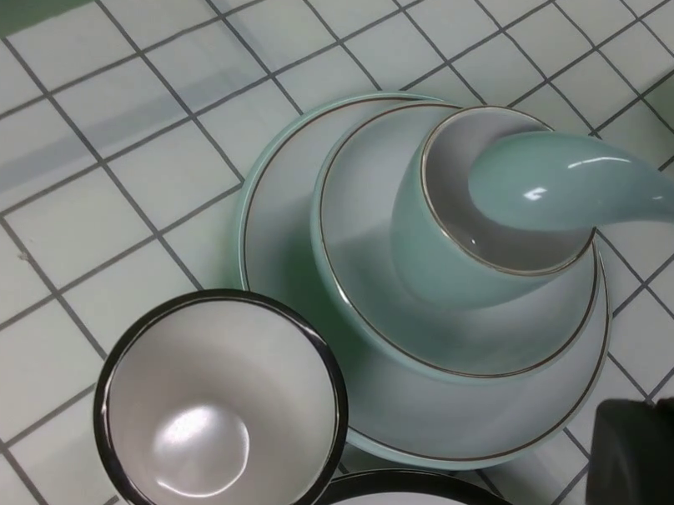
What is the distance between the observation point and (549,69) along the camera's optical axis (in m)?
0.431

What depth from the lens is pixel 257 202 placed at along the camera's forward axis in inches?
12.81

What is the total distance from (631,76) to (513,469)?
25.5 cm

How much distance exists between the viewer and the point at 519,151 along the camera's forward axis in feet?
0.897

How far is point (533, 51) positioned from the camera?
43.3 centimetres

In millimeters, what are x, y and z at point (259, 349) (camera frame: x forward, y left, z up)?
(257, 27, -33)

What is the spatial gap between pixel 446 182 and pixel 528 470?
13.5 cm

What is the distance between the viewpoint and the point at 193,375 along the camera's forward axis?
0.270 meters

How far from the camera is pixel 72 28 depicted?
352mm

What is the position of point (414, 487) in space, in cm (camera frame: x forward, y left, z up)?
(28.9, -3.0, -9.1)

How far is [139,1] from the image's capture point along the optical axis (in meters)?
0.368

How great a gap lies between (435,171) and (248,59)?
0.137m

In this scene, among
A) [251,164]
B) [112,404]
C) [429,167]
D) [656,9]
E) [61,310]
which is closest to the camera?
[112,404]

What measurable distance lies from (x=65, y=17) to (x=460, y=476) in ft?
0.891

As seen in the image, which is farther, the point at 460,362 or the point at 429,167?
the point at 460,362

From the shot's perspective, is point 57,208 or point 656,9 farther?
point 656,9

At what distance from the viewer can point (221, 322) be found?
24.9cm

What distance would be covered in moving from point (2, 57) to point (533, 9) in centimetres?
29.0

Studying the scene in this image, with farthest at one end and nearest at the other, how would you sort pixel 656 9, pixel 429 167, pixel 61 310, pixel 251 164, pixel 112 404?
pixel 656 9, pixel 251 164, pixel 61 310, pixel 429 167, pixel 112 404

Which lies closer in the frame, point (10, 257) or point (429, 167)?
point (429, 167)

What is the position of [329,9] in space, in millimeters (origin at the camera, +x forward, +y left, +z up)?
(402, 4, 129)

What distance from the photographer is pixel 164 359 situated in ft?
0.820

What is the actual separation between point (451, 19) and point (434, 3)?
0.044 ft
